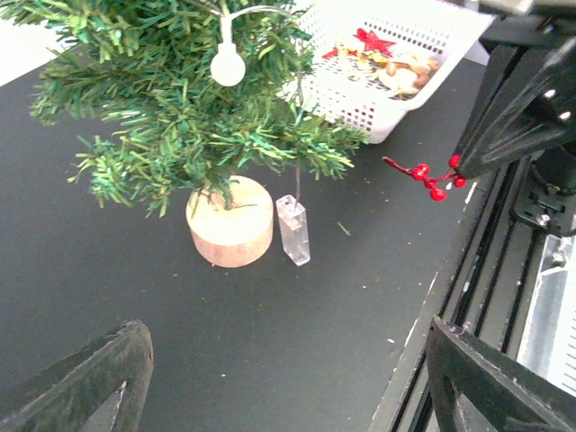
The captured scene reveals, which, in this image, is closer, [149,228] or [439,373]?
[439,373]

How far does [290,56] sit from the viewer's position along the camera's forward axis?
19.0cm

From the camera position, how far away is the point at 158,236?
417mm

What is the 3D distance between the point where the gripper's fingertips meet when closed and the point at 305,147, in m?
0.145

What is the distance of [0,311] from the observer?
1.171 feet

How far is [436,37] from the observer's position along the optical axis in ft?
2.097

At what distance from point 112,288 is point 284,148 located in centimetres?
27.2

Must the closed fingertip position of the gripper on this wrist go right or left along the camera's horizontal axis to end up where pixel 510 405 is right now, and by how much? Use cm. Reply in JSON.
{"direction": "right", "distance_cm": 3.7}

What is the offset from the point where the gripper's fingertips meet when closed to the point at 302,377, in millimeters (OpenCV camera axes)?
(12, 119, 242)

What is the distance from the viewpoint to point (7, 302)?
36.3 cm

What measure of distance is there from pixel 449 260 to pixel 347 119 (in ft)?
0.769

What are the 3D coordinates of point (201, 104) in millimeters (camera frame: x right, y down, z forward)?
(-63, -81, 251)

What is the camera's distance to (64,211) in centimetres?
42.9

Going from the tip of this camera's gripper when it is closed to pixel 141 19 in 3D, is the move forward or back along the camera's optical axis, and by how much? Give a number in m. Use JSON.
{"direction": "forward", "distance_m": 0.058}

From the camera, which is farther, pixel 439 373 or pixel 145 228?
pixel 145 228

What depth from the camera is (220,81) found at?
6.52 inches

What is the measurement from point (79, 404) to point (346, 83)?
1.424 ft

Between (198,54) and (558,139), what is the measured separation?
227 mm

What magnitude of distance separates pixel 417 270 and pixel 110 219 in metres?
0.370

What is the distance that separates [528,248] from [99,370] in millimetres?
502

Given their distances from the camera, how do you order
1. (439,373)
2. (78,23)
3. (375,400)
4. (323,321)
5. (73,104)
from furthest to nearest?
(323,321)
(375,400)
(73,104)
(78,23)
(439,373)

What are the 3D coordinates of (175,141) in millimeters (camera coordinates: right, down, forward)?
(-71, -48, 220)

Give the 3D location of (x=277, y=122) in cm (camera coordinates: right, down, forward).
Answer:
(-0.7, -5.8, 21.5)

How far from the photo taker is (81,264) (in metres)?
0.392

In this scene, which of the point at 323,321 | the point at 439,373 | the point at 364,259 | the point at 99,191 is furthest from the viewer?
the point at 364,259

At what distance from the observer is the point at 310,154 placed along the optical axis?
217mm

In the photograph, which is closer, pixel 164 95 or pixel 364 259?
pixel 164 95
